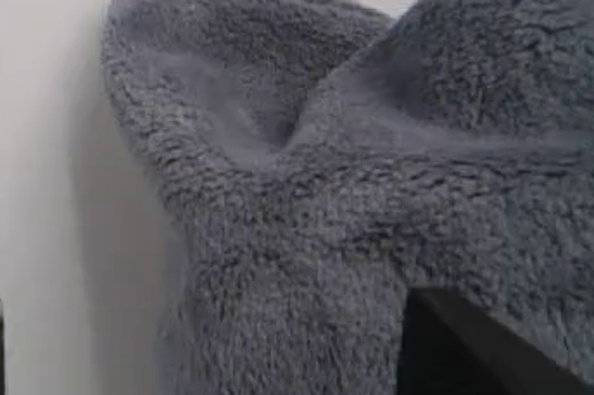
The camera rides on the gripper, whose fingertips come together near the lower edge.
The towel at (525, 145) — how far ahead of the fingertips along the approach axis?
4.2 centimetres ahead.

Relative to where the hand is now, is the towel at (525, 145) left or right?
Right.

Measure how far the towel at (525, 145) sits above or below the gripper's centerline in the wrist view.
The towel at (525, 145) is 2.1 centimetres up.

